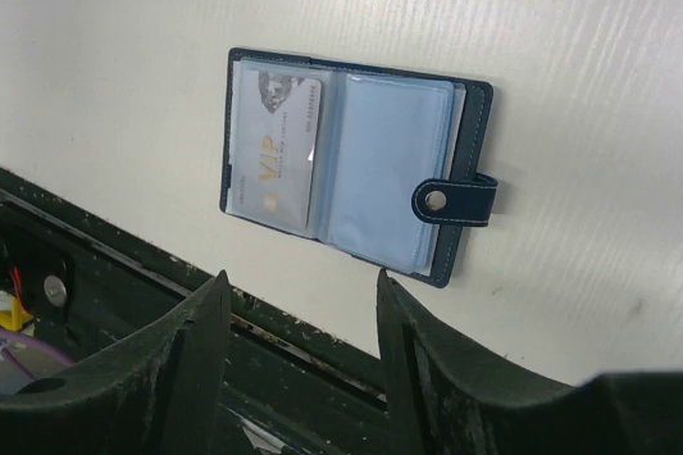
At full length, the pale credit card measures close to 3.5 inches.
The card holder seen at (351, 158) measures 3.9 inches across.
The z-distance from the camera to the card holder seen at (351, 158) is 10.6 inches.
Measured from the camera, the pale credit card is 11.3 inches away.
